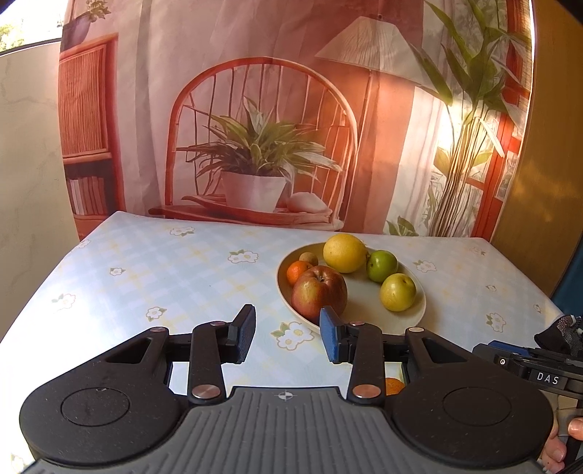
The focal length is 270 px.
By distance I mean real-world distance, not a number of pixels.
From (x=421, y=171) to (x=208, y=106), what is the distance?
494 millimetres

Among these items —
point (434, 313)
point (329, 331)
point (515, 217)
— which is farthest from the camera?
point (515, 217)

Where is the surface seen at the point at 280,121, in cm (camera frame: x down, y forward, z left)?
(-24.7, 50.6, 1.2)

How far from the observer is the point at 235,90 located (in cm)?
47.0

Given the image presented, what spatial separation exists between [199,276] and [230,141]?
307mm

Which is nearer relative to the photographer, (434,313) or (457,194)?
(434,313)

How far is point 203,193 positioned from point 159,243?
0.680ft

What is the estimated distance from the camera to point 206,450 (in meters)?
0.040

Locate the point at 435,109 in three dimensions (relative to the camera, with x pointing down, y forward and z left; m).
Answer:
(-0.306, 0.492, -0.337)

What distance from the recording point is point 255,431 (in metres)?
0.047

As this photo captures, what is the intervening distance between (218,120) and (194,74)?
0.114 meters

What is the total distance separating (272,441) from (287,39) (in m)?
0.572

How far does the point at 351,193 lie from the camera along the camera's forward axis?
596 mm

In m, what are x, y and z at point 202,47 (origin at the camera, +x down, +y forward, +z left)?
(-0.389, 0.414, 0.165)

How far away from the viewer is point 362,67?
1.465ft

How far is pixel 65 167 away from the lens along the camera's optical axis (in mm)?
512

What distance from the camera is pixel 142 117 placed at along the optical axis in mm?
480

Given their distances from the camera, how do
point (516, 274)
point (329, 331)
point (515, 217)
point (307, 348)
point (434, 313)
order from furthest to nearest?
point (515, 217), point (516, 274), point (434, 313), point (307, 348), point (329, 331)

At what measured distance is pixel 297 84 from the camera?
18.29 inches

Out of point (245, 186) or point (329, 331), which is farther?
point (245, 186)

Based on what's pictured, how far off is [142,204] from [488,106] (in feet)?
2.915

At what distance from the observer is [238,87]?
1.530 feet

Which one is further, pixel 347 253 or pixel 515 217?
pixel 515 217
